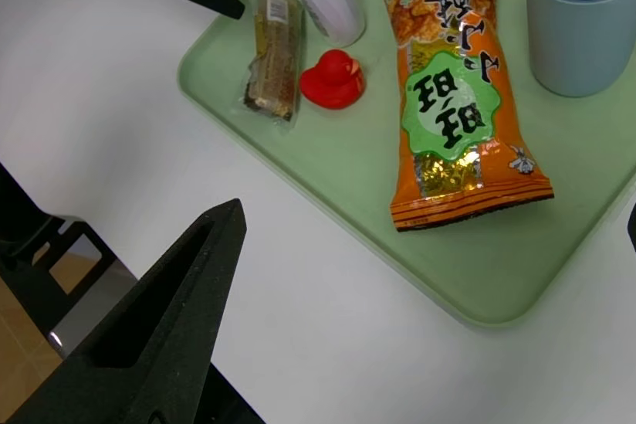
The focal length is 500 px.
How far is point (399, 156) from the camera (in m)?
0.38
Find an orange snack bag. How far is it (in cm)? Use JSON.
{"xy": [468, 170], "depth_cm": 32.9}
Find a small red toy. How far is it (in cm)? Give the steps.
Position in the image: (331, 81)
Edge pixels: (312, 101), (357, 61)
Size in pixels = √((357 - 312)² + (101 - 61)²) = 60 px
True size ≈ 4.7 cm
Depth = focal length · true size / size in pixels = 500 · 4.7 / 60 = 39.2 cm
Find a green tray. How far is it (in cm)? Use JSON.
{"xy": [482, 262], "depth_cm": 34.2}
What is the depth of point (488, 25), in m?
0.34
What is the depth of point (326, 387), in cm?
34.6
